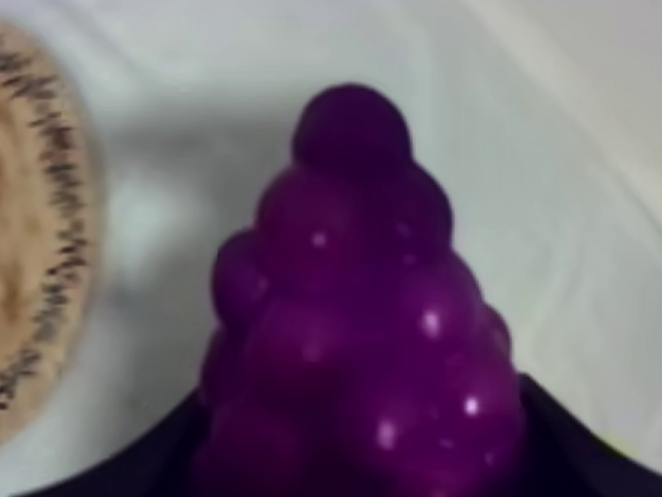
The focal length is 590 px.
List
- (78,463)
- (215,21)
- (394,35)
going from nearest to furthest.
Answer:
1. (78,463)
2. (215,21)
3. (394,35)

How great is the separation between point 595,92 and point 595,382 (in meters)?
0.220

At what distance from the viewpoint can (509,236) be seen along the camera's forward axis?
0.395m

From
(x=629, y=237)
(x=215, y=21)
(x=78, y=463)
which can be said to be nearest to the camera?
(x=78, y=463)

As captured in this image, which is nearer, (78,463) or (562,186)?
(78,463)

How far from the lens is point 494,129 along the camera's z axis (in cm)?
39.6

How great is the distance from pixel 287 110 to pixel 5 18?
205 millimetres

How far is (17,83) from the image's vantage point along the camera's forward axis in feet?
1.046

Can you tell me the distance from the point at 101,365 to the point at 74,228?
83 millimetres

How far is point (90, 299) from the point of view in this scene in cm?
32.9

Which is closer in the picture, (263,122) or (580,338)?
(263,122)

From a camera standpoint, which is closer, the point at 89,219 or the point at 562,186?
the point at 89,219

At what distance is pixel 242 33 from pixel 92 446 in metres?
0.276

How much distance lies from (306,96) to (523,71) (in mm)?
165

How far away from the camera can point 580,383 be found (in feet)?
1.324

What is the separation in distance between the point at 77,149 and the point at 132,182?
4.1 cm

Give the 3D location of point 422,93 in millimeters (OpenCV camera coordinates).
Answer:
(61, -106, 385)

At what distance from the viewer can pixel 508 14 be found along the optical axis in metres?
0.382

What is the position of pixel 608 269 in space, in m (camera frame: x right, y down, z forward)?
(0.213, 0.016, 0.414)

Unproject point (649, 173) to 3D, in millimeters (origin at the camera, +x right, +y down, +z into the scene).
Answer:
(244, -60, 400)

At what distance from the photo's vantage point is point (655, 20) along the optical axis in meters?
0.304

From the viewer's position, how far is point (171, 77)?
34.8cm

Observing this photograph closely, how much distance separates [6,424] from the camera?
0.304m
